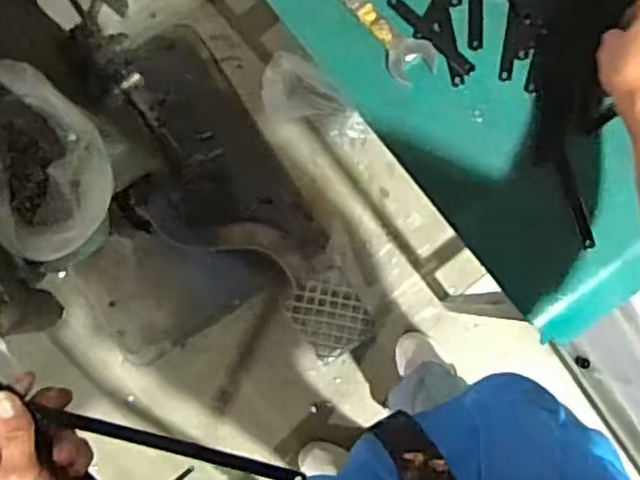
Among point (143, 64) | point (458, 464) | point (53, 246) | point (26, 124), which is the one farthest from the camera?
point (143, 64)

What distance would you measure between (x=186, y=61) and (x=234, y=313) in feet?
1.758

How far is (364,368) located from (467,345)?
0.223 metres

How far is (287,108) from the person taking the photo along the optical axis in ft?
4.866

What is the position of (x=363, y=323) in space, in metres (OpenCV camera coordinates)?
(0.085, 0.166, 1.358)

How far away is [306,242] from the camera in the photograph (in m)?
1.509

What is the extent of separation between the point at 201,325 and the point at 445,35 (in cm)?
97.1

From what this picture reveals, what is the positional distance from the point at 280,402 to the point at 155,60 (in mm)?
755

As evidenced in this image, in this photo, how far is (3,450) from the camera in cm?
46.4

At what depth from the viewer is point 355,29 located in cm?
67.1

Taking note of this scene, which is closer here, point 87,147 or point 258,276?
point 87,147

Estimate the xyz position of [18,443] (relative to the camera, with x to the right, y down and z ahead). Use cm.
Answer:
(-20.4, 13.8, 46.4)

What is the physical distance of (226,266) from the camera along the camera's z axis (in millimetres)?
1456

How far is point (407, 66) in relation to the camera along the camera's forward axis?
669 millimetres

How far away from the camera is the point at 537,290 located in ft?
2.085

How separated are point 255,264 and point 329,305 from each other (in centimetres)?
19.7

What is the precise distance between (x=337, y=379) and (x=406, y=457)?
1.007 metres

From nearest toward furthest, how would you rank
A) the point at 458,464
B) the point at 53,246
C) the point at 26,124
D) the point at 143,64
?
the point at 458,464, the point at 53,246, the point at 26,124, the point at 143,64

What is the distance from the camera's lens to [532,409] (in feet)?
1.643

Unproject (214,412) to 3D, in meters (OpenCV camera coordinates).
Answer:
(-0.234, 0.384, 1.515)

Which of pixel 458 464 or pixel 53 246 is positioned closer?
pixel 458 464

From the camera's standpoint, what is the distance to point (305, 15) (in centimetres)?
67.4

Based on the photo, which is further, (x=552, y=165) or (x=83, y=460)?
(x=552, y=165)
